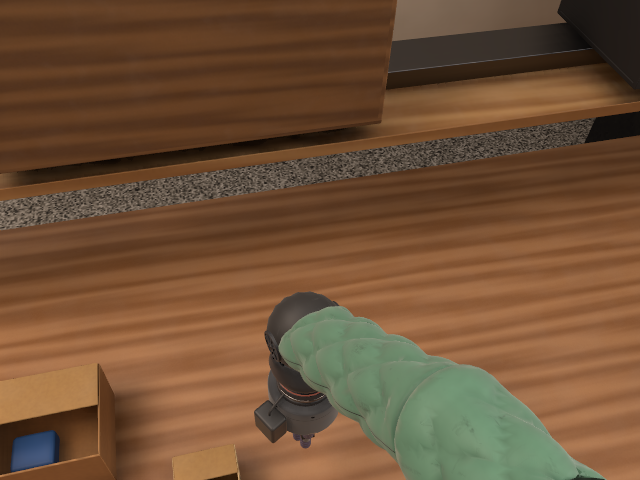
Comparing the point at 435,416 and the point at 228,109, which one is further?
the point at 228,109

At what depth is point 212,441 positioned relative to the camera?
0.838 metres

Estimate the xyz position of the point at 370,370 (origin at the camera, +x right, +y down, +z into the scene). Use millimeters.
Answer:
(34, 89, 410)

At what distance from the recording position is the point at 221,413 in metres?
0.865

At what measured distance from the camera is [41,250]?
1.056 metres

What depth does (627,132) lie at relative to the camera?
7.669 ft

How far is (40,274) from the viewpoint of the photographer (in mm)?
1021

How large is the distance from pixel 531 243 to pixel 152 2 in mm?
791

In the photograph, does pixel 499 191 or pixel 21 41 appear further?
pixel 499 191

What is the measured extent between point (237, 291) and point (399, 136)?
15.32 inches

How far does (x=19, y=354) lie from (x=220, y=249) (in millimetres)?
357

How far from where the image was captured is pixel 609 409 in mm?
887

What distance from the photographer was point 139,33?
23.85 inches

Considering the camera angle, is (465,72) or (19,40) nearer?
(19,40)

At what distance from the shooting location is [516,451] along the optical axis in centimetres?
30.9

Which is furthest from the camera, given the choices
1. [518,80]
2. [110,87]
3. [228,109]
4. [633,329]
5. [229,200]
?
[229,200]

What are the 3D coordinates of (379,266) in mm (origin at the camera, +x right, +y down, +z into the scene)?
(104, 47, 1054)

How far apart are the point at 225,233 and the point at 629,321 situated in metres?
0.707

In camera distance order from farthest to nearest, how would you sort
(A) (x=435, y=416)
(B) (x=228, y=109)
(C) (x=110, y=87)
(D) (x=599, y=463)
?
(D) (x=599, y=463)
(B) (x=228, y=109)
(C) (x=110, y=87)
(A) (x=435, y=416)

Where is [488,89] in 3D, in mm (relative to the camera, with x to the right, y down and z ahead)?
(247, -221, 882)

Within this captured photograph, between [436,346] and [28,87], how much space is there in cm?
67.1

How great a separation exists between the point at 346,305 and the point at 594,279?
0.440 metres

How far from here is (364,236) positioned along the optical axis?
1100mm
